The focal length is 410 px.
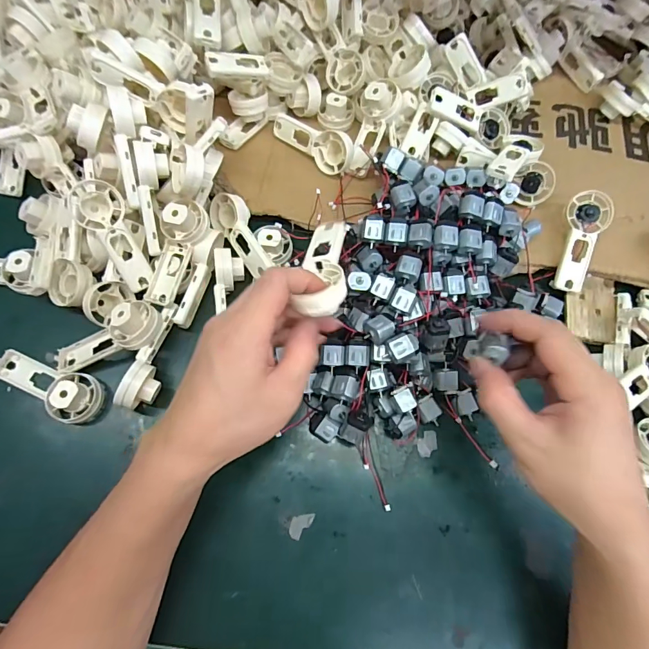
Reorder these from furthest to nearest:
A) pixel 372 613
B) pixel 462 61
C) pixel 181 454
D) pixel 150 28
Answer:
pixel 462 61, pixel 150 28, pixel 372 613, pixel 181 454

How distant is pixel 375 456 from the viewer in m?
0.343

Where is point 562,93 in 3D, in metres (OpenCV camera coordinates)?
(0.270, -0.262, 0.463)

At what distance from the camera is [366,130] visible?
1.365 ft

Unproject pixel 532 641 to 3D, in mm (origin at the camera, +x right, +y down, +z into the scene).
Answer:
(157, 240, 309)

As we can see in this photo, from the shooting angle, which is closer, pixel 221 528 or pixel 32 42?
pixel 221 528

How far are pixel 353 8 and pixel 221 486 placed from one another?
1.511 ft

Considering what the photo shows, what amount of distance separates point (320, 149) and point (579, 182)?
0.266m

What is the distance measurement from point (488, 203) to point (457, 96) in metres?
0.138

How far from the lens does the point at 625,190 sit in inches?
16.66

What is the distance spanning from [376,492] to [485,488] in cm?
9.2

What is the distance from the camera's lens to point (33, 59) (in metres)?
0.374

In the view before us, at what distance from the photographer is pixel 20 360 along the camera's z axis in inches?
13.86

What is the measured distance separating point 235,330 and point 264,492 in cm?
16.2

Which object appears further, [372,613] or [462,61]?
[462,61]

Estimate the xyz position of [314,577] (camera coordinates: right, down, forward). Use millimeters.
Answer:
(-8, 194, 314)

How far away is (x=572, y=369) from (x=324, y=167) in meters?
0.295

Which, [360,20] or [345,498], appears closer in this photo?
[345,498]

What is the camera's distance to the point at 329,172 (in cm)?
41.3

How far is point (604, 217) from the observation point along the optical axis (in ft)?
1.242

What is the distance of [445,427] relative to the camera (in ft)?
1.164

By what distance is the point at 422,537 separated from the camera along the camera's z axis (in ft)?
1.068

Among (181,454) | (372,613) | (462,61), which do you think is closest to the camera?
(181,454)
